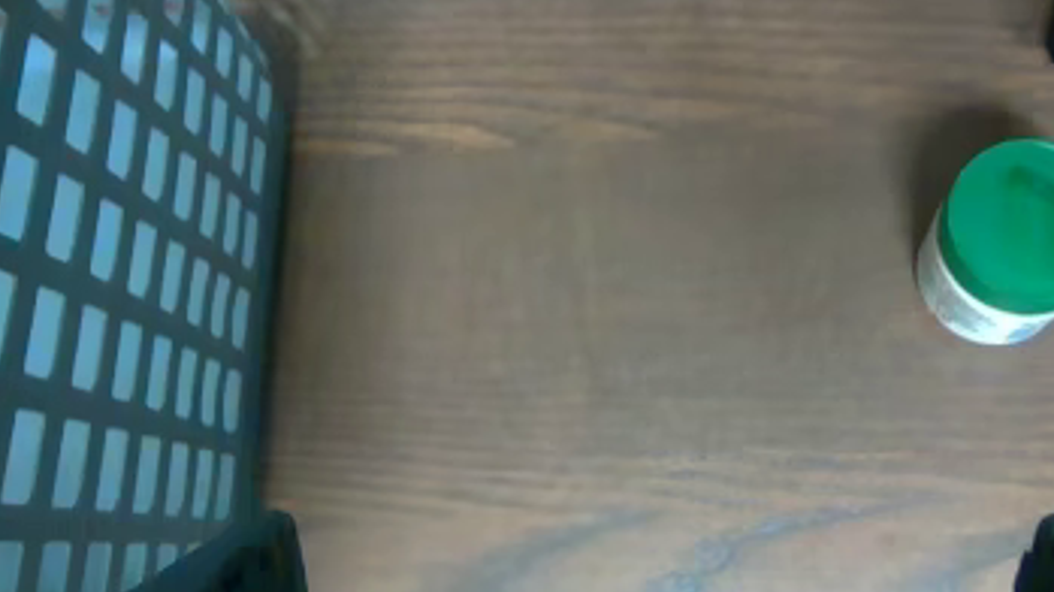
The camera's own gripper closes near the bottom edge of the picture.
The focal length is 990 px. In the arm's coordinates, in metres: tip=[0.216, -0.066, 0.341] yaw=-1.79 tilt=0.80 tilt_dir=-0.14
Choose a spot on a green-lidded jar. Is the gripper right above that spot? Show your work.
Green-lidded jar: pixel (1025, 237)
Going straight down, the gripper lands at: (714, 573)
Error right in the image ≈ 0.121 m
Error up in the image ≈ 0.119 m
Image right, in the arm's axes = (cos(yaw), sin(yaw)) = (cos(-1.79), sin(-1.79)) = (-0.217, -0.976)
Image up, in the arm's axes = (-sin(yaw), cos(yaw)) = (0.976, -0.217)
Move = error right × image right + error up × image up = 0.121 × (-0.217, -0.976) + 0.119 × (0.976, -0.217) = (0.090, -0.144) m
Goal = tip + move = (0.216, -0.066) + (0.090, -0.144) = (0.306, -0.210) m
Length of the move = √(0.090² + (-0.144)²) = 0.170 m
Lined up (within 0.02 m)? 0.170 ≥ 0.02, so no
